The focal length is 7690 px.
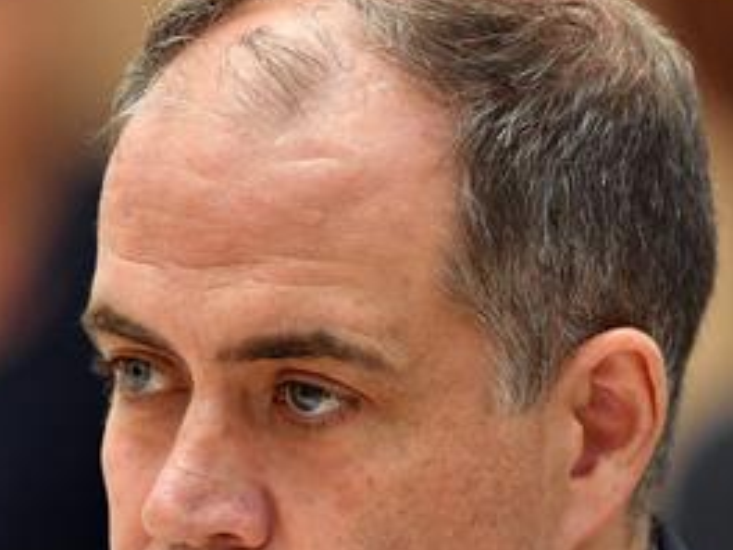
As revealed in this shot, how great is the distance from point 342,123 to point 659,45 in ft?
1.38

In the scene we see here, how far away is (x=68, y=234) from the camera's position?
39.5ft

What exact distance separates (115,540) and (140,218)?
0.82 ft

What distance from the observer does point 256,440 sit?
17.1ft

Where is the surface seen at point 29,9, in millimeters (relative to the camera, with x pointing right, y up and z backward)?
(-556, 437, -12680)

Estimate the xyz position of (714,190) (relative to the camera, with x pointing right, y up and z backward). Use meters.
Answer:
(0.26, 0.06, -5.70)

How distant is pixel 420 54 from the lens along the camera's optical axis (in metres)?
5.30

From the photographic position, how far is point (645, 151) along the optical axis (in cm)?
546

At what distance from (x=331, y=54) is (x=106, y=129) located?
0.40 m

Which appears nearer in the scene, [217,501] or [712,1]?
[217,501]

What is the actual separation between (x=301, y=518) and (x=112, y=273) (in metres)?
0.24

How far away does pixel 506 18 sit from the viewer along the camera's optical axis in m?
5.38

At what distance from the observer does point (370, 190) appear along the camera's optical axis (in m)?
5.19

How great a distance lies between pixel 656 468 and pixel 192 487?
515 mm

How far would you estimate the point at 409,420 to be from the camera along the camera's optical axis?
5206 millimetres

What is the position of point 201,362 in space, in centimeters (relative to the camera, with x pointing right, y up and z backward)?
(-11, -6, -522)

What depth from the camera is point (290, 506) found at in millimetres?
5218

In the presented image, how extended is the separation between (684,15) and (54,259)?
5.44 metres

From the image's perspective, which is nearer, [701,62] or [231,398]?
[231,398]

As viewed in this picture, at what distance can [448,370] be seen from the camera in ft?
17.1

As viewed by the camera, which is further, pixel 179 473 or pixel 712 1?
pixel 712 1
